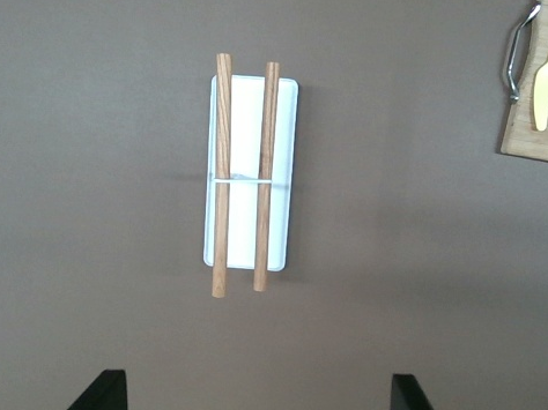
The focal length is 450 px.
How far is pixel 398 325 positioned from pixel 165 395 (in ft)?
1.10

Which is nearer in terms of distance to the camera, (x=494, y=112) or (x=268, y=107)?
(x=268, y=107)

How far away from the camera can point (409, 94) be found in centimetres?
55.7

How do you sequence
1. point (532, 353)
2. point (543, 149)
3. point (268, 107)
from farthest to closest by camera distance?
point (532, 353) → point (543, 149) → point (268, 107)

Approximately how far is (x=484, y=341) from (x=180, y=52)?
1.791 ft

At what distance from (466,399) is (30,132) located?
679 mm

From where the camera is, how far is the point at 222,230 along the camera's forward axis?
1.454 ft

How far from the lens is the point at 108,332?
0.61 meters

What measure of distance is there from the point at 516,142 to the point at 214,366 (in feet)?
1.60

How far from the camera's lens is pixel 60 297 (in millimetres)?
604

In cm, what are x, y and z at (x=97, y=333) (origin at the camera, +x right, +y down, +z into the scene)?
(-24.0, 17.5, 60.7)

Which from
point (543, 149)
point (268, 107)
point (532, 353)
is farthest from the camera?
point (532, 353)

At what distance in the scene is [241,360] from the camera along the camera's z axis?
1.978 feet

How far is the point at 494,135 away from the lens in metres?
0.56

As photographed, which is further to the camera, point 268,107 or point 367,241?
point 367,241

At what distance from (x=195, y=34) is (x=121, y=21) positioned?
0.300ft

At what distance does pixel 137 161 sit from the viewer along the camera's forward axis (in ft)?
1.90

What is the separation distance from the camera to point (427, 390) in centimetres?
59.6

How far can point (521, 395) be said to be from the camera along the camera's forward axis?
1.939ft

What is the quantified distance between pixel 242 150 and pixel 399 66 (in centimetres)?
21.9

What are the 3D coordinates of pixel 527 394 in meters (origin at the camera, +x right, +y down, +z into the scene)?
(0.351, 0.262, 0.590)

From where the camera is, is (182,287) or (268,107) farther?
(182,287)

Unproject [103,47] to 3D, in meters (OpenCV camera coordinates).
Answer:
(-0.210, -0.193, 0.567)
